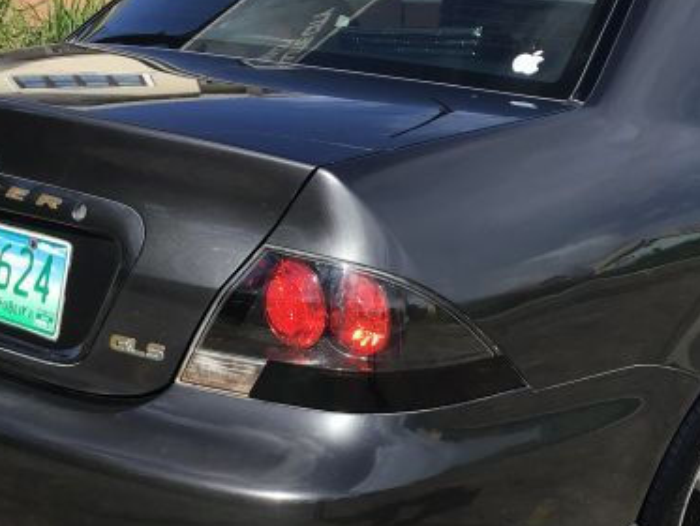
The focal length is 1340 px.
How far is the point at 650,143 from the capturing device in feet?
7.99

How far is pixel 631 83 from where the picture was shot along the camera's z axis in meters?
2.47

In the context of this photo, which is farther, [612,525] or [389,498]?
[612,525]

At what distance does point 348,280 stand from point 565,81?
0.71m

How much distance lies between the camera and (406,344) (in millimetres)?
2025

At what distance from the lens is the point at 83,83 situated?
8.59ft

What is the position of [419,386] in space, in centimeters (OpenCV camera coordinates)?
(11, 19, 204)

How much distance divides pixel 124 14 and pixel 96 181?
1.23 m

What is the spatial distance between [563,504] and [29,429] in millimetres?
886

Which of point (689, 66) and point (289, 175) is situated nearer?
point (289, 175)

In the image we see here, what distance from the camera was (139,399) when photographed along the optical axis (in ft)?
7.11

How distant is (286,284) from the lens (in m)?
2.05

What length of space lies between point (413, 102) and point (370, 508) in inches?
31.4

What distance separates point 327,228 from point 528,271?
0.35 m

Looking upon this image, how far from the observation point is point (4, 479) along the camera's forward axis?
2.26 metres

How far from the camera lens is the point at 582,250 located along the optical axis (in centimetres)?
223

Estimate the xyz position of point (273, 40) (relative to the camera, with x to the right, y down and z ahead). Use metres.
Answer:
(-0.16, -0.48, 2.92)

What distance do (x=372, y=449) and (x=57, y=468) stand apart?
0.53 meters

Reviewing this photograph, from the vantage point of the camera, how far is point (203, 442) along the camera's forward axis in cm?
207

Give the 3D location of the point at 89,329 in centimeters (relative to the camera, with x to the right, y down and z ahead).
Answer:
(-42, 11, 225)

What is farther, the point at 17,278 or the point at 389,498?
the point at 17,278
